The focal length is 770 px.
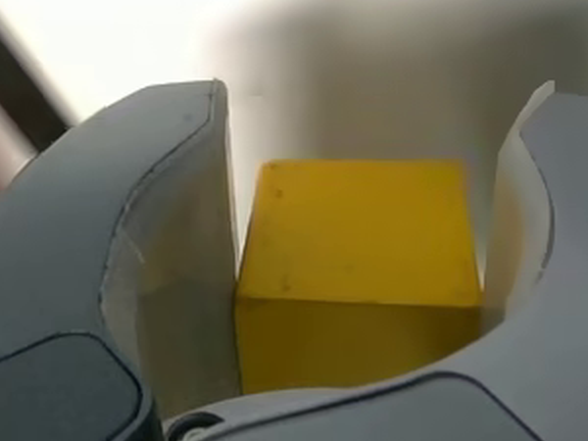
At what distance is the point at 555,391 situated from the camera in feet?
0.21

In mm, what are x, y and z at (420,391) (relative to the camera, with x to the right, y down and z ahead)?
(10, 14, 64)

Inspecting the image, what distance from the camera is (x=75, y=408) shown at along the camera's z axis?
0.223ft

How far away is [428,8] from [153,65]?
6.7 cm

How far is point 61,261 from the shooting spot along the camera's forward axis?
0.269 feet

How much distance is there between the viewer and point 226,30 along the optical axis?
179 mm

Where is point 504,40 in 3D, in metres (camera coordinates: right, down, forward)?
(0.048, -0.042, 0.179)

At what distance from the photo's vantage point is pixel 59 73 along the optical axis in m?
0.19

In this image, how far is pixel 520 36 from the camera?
17.8 cm

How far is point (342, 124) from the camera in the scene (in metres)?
0.20

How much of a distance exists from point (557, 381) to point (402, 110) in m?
0.13

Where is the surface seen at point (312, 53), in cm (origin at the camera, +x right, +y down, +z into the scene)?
(0.4, -4.0, 18.2)

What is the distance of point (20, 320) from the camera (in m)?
0.08

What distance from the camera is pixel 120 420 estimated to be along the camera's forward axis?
67 millimetres

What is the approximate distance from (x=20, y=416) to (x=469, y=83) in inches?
5.70
